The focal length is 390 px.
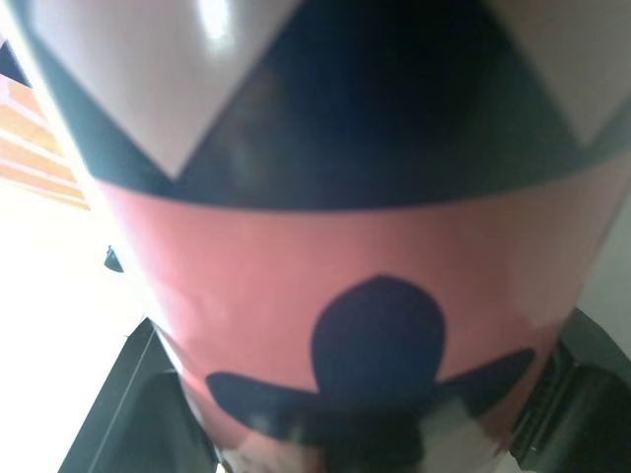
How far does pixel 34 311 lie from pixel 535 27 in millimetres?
657

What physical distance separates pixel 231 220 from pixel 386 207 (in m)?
0.017

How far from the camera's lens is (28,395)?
54.7 cm

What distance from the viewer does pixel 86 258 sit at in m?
0.546

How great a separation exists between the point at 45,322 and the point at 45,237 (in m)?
0.122

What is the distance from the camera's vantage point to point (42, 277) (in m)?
0.528

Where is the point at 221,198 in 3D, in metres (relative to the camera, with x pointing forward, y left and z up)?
(0.042, 0.010, 0.004)

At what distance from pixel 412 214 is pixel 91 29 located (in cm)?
3.7

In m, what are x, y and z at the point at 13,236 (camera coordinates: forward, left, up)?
(0.505, 0.401, 0.001)

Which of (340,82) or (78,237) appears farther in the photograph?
(78,237)

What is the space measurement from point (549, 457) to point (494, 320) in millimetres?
28

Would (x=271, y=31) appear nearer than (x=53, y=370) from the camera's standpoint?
Yes

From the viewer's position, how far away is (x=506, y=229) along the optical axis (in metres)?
0.044

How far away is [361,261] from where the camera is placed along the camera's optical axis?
1.75 inches

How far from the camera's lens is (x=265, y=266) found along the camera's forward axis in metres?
0.045

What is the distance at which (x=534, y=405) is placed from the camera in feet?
0.200

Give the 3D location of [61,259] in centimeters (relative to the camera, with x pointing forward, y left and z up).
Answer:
(53.3, 35.5, -3.2)

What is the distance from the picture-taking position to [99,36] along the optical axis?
0.036m

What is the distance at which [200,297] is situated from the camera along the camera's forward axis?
0.051 metres

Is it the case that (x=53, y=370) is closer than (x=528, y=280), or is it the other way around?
(x=528, y=280)

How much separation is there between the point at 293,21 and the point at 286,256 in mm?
24
